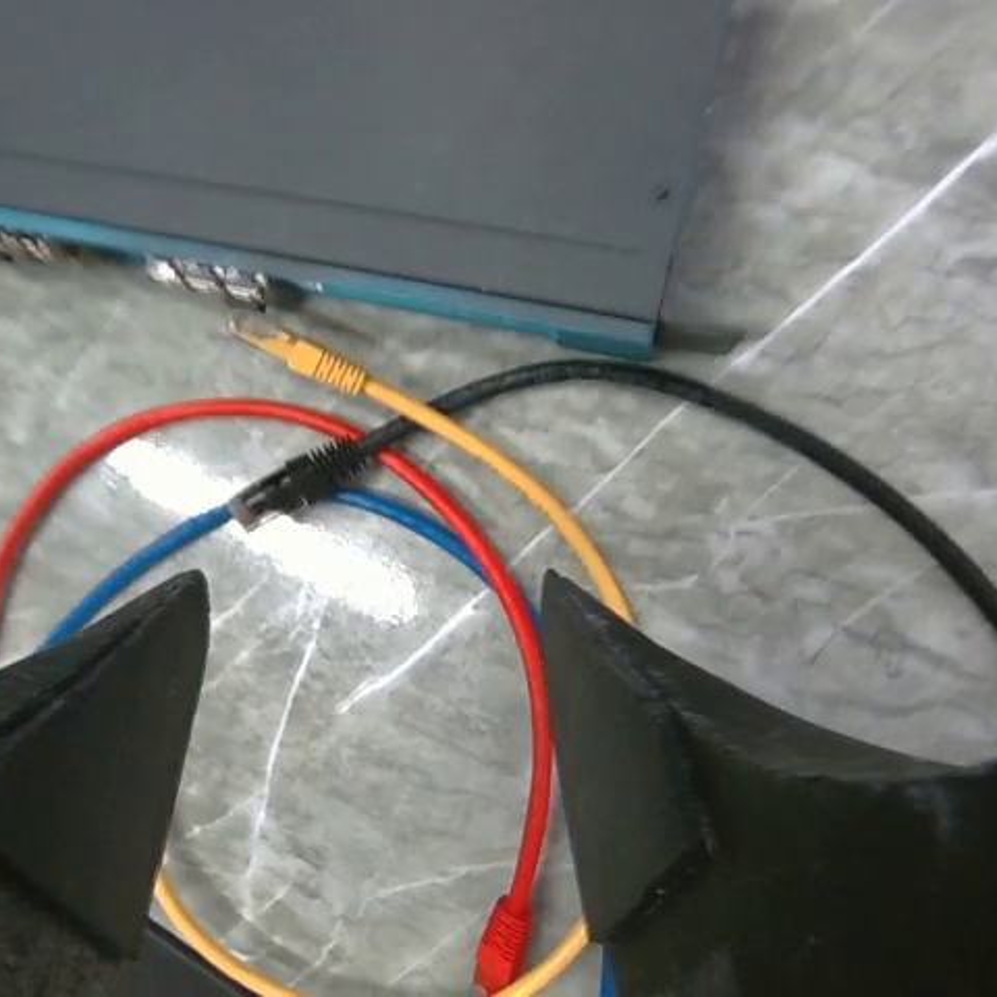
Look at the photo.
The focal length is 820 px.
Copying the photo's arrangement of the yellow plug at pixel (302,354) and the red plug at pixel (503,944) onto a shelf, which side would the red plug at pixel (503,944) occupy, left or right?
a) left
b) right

b)

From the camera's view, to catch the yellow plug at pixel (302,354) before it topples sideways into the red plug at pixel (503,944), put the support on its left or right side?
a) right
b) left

a)

